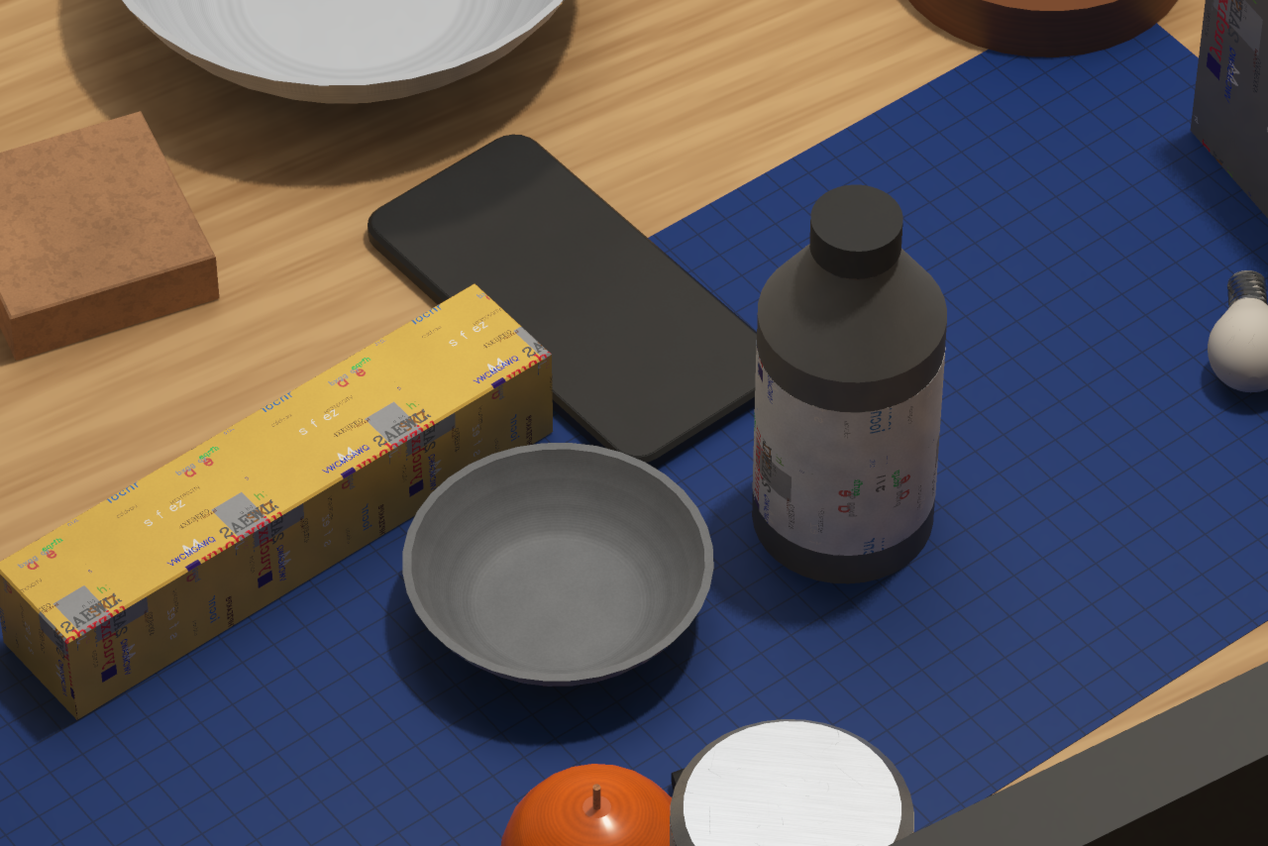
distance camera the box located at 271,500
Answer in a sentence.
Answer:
From the viewpoint of this photo, the box located at 271,500 is 1.73 m away.
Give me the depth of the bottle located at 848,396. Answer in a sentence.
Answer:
From the lens, the bottle located at 848,396 is about 1.68 m away.
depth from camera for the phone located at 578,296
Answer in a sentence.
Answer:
The photo places the phone located at 578,296 at a depth of 1.83 m.
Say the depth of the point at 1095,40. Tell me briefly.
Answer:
The point at 1095,40 is at a depth of 1.92 m.
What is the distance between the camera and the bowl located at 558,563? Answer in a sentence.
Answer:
From where the picture was taken, the bowl located at 558,563 is about 1.76 m away.
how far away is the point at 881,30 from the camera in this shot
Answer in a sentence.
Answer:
Along the camera's viewing axis, the point at 881,30 is 1.94 m out.
